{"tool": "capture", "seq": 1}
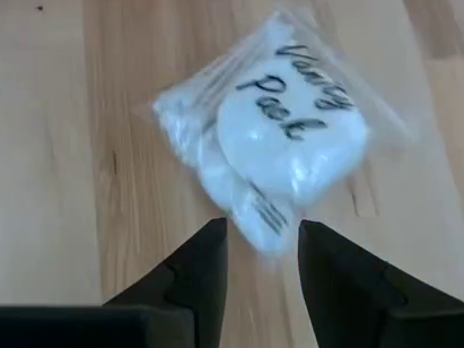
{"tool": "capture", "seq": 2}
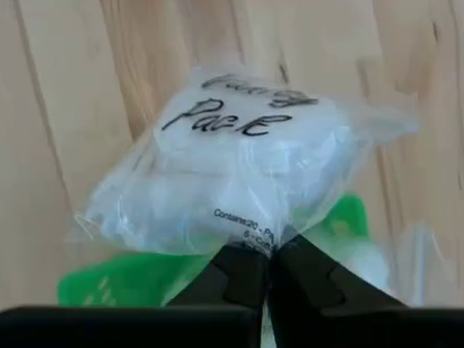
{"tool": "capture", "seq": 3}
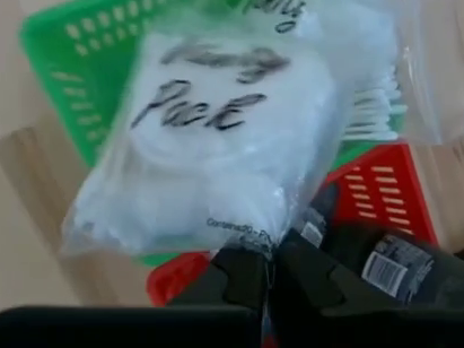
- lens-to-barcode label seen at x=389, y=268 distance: 18.6 centimeters
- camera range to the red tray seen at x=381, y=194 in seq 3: 22.8 centimeters
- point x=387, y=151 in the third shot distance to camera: 20.3 centimeters
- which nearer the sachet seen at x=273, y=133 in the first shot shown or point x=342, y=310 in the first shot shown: point x=342, y=310 in the first shot shown
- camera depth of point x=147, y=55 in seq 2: 21.8 centimeters
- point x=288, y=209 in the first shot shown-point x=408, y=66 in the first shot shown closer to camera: point x=288, y=209 in the first shot shown
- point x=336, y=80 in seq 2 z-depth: 24.4 centimeters
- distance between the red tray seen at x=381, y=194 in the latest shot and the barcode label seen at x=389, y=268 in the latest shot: 5.6 centimeters
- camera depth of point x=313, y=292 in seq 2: 6.4 centimeters
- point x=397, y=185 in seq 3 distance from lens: 21.1 centimeters
